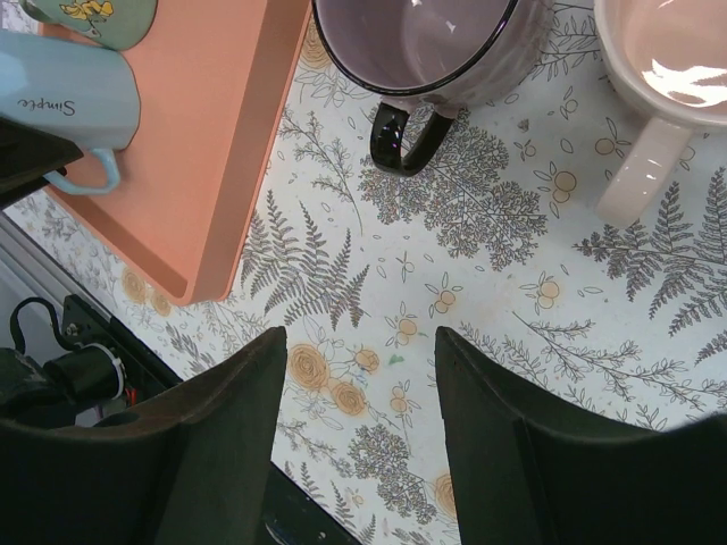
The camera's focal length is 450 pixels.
Query: What side-to-side motion aligns the claw with the mug at [445, 53]?
Result: Right 4.6 centimeters
Query: How far forward, along the gripper's axis, is the mug at [445, 53] from the tips of the jaws?
Result: 17.3 centimeters
